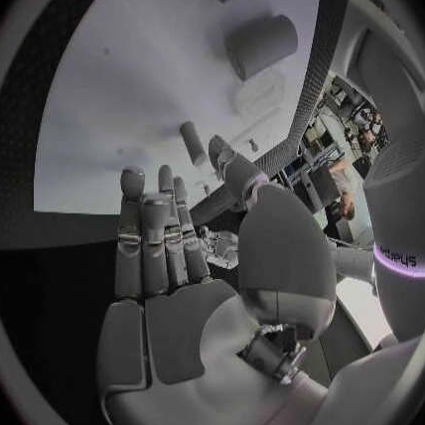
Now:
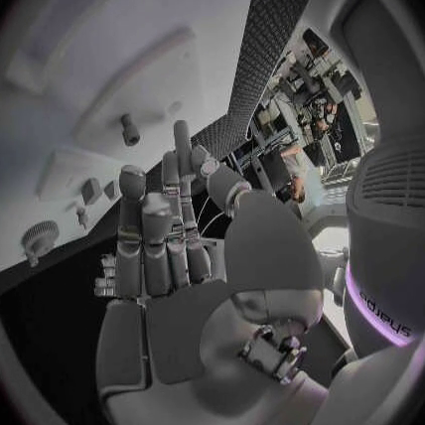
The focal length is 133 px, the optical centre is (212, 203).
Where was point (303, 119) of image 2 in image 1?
[350, 133]
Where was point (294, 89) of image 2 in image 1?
[338, 103]
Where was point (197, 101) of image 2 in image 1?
[274, 133]
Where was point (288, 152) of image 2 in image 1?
[336, 167]
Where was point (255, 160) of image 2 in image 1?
[305, 176]
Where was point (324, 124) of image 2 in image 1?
[371, 136]
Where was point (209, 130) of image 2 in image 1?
[275, 149]
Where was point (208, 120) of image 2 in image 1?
[276, 143]
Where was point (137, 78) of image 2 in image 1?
[260, 125]
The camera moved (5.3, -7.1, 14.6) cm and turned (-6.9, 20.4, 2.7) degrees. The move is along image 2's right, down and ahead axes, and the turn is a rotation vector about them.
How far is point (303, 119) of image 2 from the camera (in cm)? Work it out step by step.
Same point in image 1: (350, 133)
Lens distortion: too large to triangulate
Depth ≈ 198.4 cm
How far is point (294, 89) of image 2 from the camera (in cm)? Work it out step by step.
Same point in image 1: (338, 103)
Lens distortion: too large to triangulate
Depth ≈ 178.8 cm
